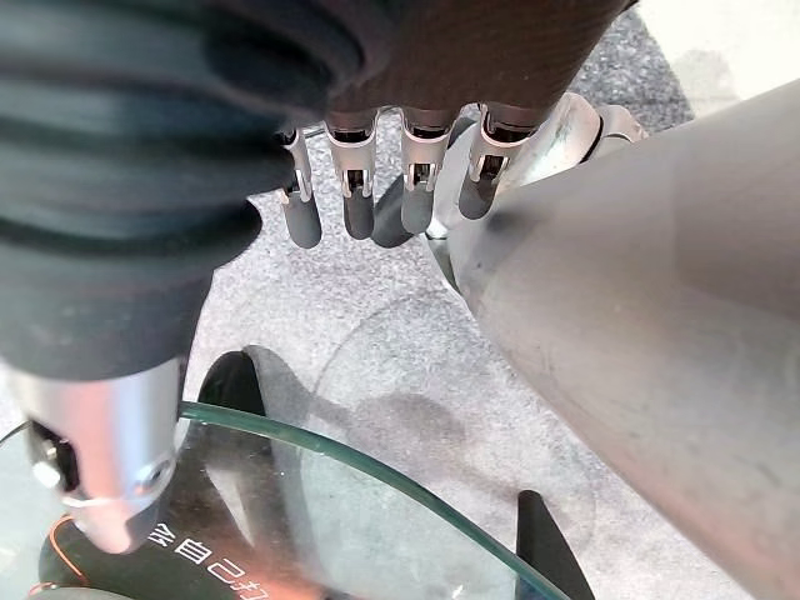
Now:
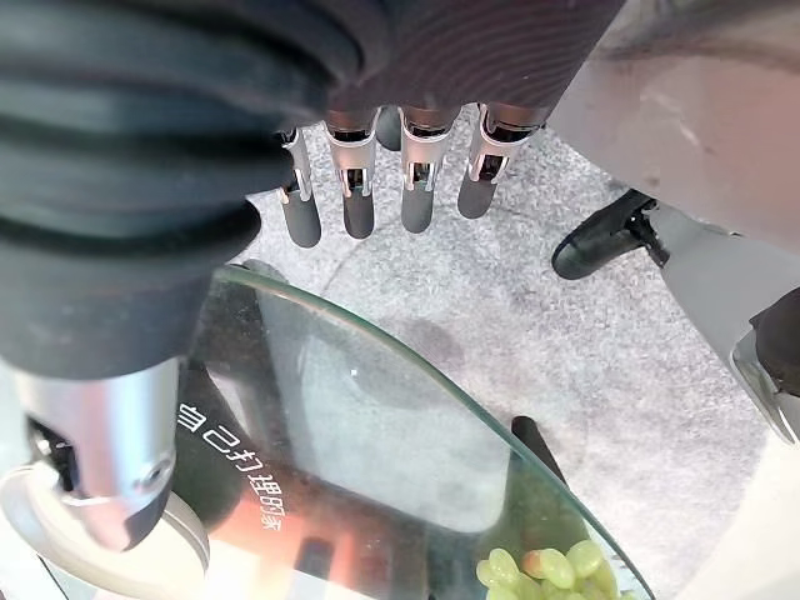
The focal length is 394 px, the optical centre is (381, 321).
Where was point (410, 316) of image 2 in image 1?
[409, 394]
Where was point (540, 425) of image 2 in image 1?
[547, 499]
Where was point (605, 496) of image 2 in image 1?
[619, 570]
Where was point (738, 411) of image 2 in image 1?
hidden
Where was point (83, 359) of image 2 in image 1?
on the gripper
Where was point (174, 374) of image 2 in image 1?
on the gripper
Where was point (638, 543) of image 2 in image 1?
out of view
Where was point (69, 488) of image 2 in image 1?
on the gripper
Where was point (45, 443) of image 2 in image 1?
on the gripper
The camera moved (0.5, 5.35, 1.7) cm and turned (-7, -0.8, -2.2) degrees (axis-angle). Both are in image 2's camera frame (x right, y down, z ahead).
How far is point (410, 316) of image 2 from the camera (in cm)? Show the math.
Same point in image 1: (409, 394)
Lens distortion: small
Without the rotation = (409, 394) rotated by (7, 0.8, 2.2) degrees = (412, 346)
Parallax in y = 346 − 316 = 30 px
Pixels from centre = 346 − 321 = 25 px
Depth = (focal length × move down − pixels from centre × move ahead) ÷ parallax = (394 × 5.35 − 25 × 1.7) ÷ 30 = (2107.9 − 42.5) ÷ 30 = 2065.4 ÷ 30 = 68.8 cm
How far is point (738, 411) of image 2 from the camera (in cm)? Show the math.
Same point in image 1: hidden, so can't triangulate
Depth ≈ 71.0 cm
